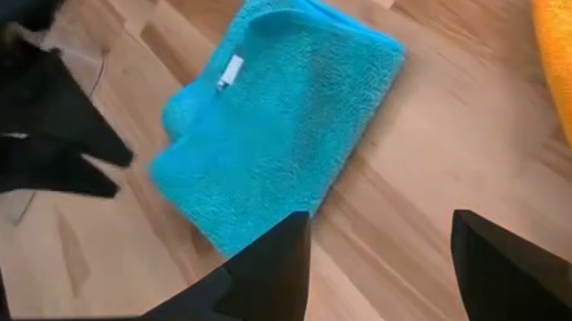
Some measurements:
Which way along the left-right axis of the frame is the hand from the teal towel near (264, 131)? Right
Would moving the gripper ahead by 100 millimetres carry its fingertips past the teal towel near (264, 131)? No
